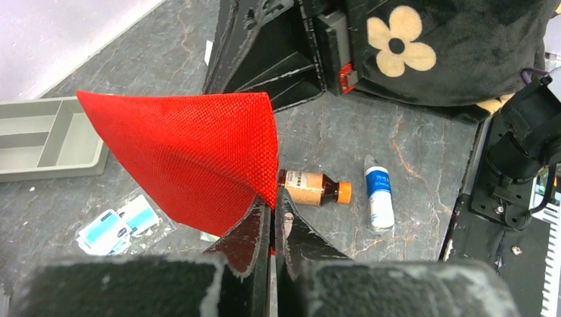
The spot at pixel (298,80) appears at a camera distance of 19 cm.
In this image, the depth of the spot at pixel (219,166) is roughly 13 cm.
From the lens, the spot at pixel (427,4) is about 41 cm away.
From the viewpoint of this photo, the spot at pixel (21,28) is 54 cm away.
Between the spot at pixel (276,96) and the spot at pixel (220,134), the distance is 8 cm.
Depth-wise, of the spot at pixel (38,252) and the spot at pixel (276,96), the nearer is the spot at pixel (276,96).
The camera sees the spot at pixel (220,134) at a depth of 12 cm.
